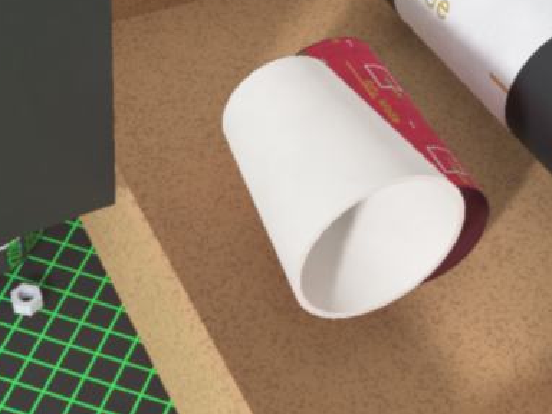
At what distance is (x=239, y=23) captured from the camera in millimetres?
799

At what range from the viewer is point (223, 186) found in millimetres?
711

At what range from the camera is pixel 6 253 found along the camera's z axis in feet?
2.14

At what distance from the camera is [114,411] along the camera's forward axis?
0.62 metres

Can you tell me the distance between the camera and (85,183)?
1.858 feet

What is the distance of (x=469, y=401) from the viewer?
0.63m

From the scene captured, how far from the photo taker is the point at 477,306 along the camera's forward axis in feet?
2.19

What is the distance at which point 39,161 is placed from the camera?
0.54m
